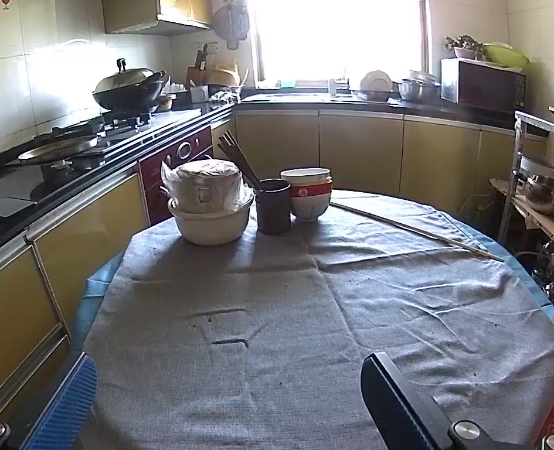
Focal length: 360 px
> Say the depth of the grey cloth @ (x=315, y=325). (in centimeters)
51.6
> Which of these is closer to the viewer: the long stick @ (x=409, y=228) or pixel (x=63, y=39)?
long stick @ (x=409, y=228)
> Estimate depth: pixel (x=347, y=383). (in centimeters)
41.4
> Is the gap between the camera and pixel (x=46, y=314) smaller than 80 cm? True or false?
true
